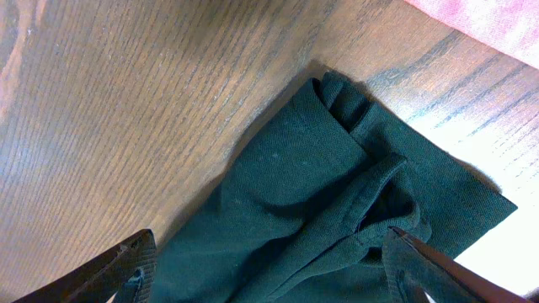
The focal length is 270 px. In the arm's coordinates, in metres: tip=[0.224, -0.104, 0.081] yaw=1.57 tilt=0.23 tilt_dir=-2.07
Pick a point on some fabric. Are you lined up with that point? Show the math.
Fabric: pixel (338, 176)
Where the gripper would land: (291, 173)
Gap right in the picture ≈ 0.027 m
Gap up in the picture ≈ 0.000 m
Picture right, in the arm's axes = (cos(yaw), sin(yaw)) = (cos(1.57), sin(1.57)) = (0.001, 1.000)
Picture up, in the arm's axes = (-sin(yaw), cos(yaw)) = (-1.000, 0.001)
Move = gap right × picture right + gap up × picture up = 0.027 × (0.001, 1.000) + 0.000 × (-1.000, 0.001) = (0.000, 0.027) m
Goal = tip + move = (0.224, -0.104) + (0.000, 0.027) = (0.224, -0.077) m
Distance to move = √(0.000² + 0.027²) = 0.027 m
Lined up (within 0.02 m)? 0.027 ≥ 0.02, so no
